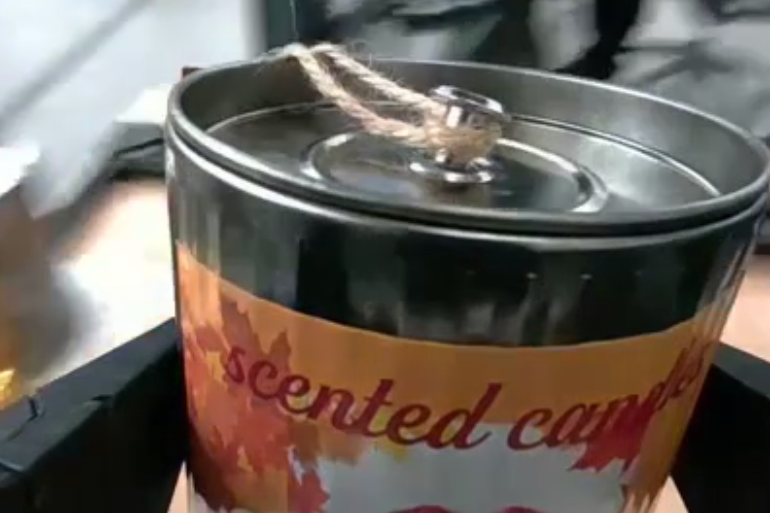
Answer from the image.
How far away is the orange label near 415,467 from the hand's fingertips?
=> It measures 4.5 centimeters.
